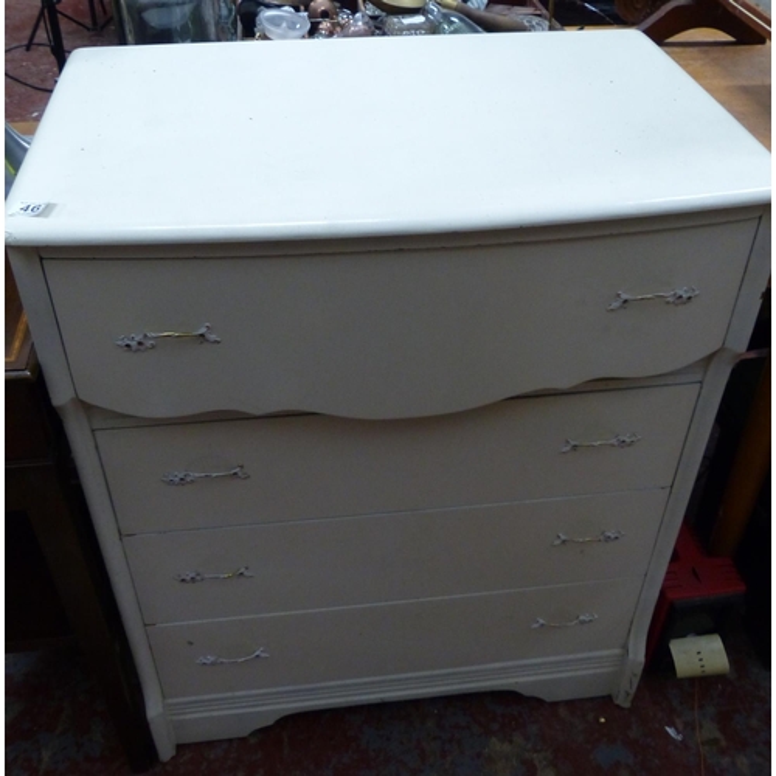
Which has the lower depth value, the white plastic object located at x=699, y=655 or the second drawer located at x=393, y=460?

The second drawer.

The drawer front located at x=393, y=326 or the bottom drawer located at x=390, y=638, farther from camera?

The bottom drawer.

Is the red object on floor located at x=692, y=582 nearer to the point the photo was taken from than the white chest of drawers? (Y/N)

N.

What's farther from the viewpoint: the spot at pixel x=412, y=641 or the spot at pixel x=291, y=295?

The spot at pixel x=412, y=641.

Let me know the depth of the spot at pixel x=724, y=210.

Approx. 1.3 metres.

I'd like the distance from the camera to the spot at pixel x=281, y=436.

Approx. 1.5 metres.

